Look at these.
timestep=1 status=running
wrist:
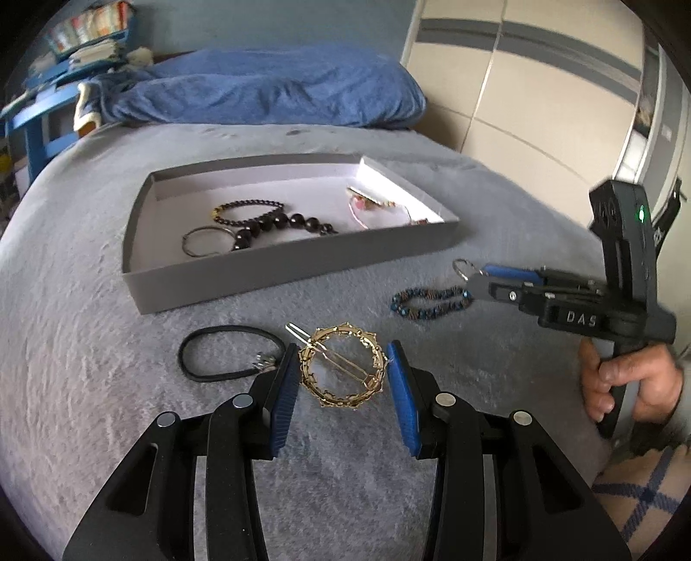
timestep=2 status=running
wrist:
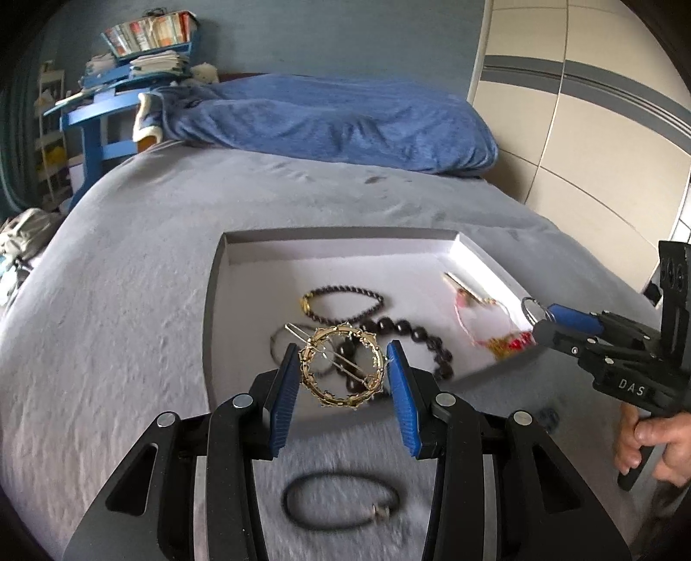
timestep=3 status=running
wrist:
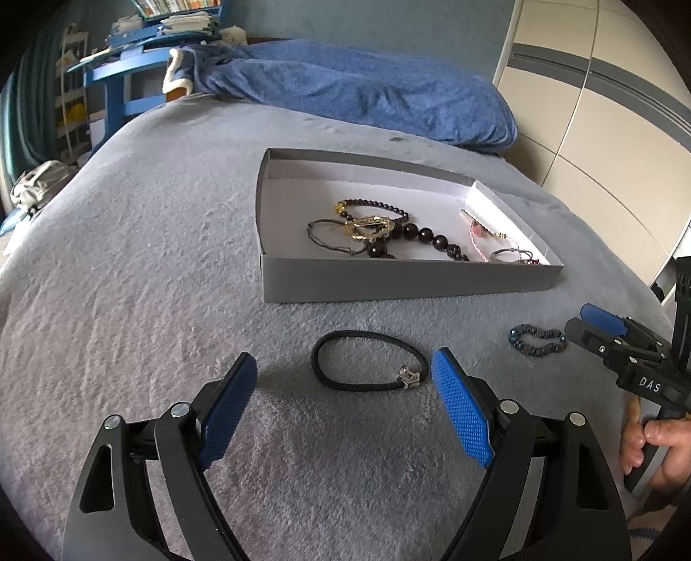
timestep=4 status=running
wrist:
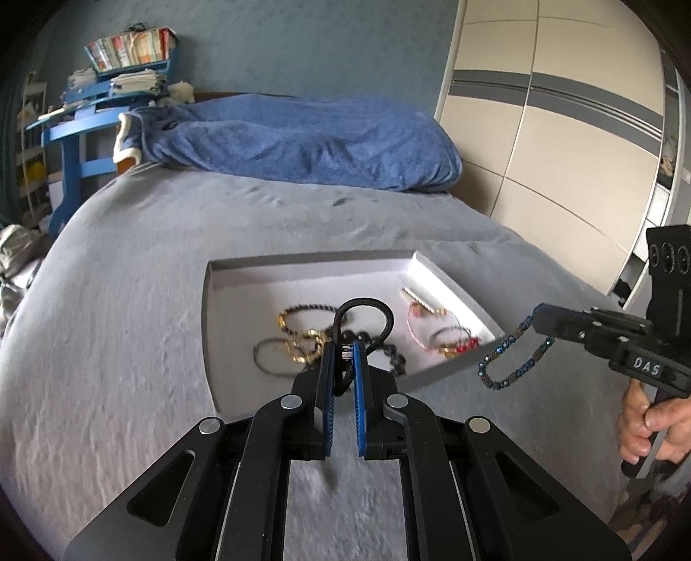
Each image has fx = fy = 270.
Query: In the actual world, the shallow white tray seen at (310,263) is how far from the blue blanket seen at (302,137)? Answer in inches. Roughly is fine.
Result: 29 in
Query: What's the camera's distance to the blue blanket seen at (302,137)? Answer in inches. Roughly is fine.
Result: 34 in
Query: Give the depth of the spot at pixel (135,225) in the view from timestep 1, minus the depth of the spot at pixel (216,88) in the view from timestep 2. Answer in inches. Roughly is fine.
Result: -26 in
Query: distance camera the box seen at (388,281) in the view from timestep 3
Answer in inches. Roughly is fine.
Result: 6 in
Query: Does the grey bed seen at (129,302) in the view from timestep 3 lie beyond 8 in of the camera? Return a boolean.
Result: false
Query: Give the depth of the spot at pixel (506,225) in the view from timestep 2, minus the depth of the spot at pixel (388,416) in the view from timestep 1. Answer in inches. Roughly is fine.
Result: 17 in
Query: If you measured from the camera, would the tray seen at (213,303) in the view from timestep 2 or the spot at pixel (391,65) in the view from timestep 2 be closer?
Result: the tray seen at (213,303) in the view from timestep 2
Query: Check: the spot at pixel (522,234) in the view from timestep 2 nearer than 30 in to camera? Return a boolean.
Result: true
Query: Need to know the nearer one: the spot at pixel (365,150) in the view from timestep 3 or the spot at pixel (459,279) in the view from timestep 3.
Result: the spot at pixel (459,279) in the view from timestep 3
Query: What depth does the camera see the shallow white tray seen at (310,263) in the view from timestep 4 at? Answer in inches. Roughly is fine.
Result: 13 in
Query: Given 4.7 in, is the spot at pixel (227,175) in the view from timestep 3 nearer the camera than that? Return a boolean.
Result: false
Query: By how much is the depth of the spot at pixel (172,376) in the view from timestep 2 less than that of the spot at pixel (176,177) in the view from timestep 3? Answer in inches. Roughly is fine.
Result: 4 in
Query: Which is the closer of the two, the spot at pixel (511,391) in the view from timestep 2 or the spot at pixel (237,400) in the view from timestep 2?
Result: the spot at pixel (237,400) in the view from timestep 2
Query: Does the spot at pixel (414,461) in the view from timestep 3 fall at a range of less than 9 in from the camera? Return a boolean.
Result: true
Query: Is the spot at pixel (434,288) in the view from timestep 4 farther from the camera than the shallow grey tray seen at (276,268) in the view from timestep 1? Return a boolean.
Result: true
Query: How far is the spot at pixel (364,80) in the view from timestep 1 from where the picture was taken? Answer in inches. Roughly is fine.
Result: 32 in
